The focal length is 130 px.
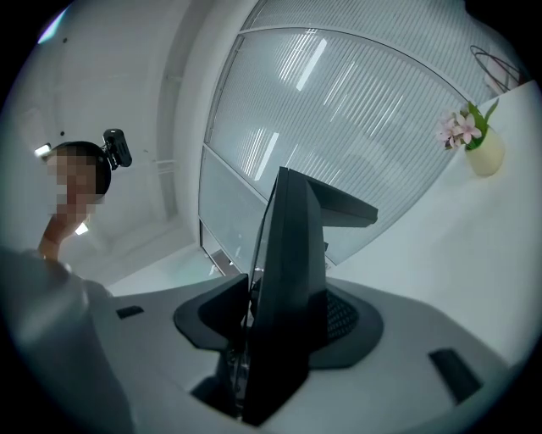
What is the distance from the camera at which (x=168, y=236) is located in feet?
7.047

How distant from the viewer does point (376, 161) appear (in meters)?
0.432

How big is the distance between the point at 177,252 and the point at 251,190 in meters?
2.192

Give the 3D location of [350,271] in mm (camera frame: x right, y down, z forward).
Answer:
(361, 279, 522)

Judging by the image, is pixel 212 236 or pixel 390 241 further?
pixel 212 236

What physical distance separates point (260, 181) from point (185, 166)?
1351mm

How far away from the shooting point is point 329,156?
54.4 centimetres

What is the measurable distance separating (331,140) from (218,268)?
2.402 metres

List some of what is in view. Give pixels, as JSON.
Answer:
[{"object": "telephone", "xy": [291, 279]}]

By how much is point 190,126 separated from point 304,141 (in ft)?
4.449

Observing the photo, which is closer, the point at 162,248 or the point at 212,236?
the point at 212,236

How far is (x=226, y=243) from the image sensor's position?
1402 mm

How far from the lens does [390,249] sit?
36.6 centimetres

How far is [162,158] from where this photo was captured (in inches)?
62.99

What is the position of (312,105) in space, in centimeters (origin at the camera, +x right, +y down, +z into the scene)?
(18.8, -51.1, 49.6)

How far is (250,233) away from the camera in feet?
3.496

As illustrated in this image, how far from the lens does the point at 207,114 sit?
0.900 m

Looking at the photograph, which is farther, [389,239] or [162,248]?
[162,248]
